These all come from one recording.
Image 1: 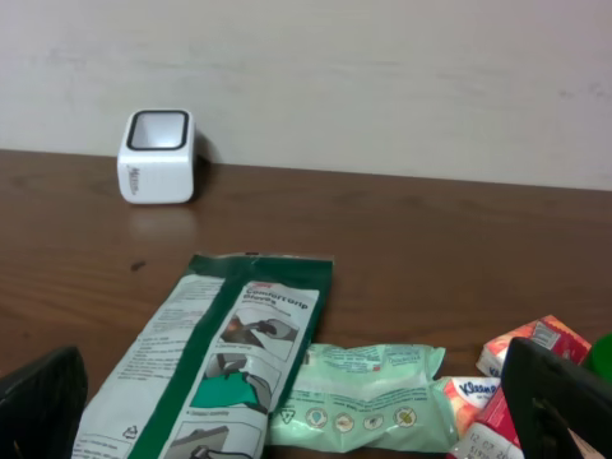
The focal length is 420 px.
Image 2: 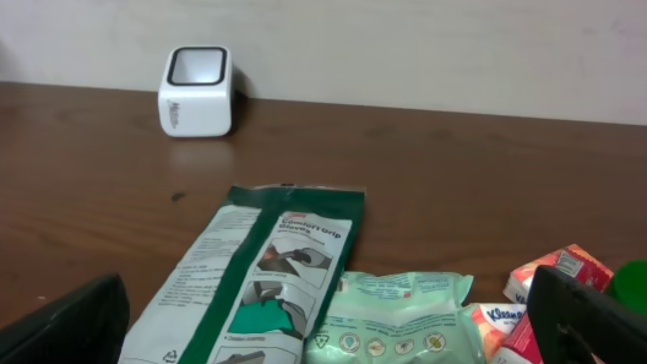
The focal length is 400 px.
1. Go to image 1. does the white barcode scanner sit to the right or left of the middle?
Left
